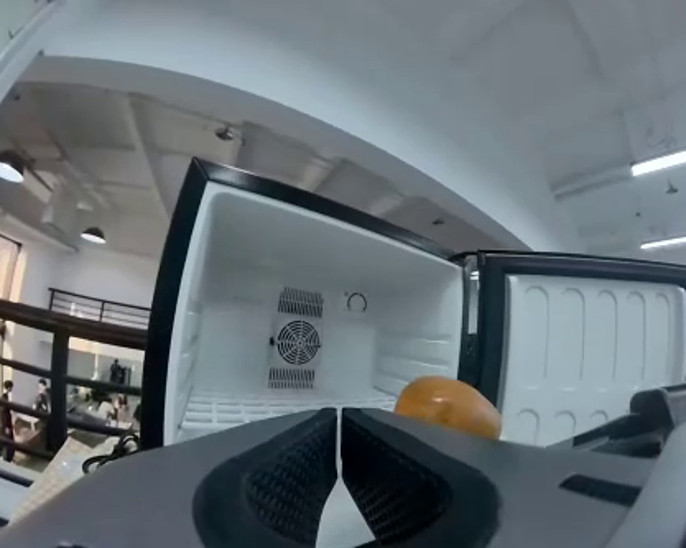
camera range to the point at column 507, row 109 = 2.44 m
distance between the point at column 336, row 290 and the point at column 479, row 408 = 0.37 m
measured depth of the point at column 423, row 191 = 1.83 m
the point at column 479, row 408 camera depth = 0.17 m
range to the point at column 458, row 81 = 2.16 m
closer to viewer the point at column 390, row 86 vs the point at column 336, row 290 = the point at column 336, row 290
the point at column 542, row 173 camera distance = 3.10 m
